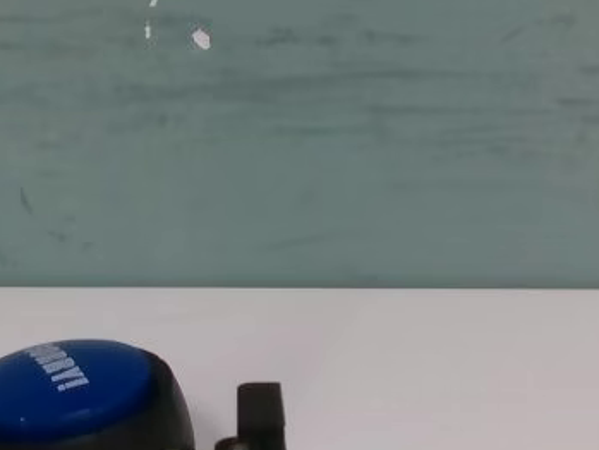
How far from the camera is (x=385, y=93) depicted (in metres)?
0.48

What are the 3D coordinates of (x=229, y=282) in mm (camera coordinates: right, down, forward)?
(-36, 29, 523)

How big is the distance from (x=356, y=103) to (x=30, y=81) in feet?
0.54

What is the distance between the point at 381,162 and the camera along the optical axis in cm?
48.8

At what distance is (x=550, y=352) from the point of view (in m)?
0.42

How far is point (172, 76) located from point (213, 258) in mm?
93

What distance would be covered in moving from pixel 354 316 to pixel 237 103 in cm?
11.5

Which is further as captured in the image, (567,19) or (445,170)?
(445,170)

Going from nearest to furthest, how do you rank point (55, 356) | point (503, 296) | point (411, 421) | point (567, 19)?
point (55, 356) → point (411, 421) → point (567, 19) → point (503, 296)

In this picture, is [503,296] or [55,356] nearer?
[55,356]

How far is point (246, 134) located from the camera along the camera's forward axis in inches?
19.56

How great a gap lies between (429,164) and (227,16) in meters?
0.12

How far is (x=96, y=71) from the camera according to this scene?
503 millimetres

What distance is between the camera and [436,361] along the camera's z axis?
0.42 m

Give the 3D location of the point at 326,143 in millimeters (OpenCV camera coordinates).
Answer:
(13, -38, 490)

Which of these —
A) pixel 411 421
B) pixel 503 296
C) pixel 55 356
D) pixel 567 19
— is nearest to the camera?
pixel 55 356

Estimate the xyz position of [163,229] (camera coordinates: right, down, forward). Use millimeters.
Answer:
(-68, 2, 521)

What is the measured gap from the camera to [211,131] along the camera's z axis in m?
0.50

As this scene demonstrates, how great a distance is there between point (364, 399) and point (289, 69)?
6.54 inches

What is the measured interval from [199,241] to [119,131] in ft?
0.22

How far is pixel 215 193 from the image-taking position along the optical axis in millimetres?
509

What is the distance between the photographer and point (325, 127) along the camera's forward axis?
19.20 inches

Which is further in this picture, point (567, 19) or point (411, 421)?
point (567, 19)
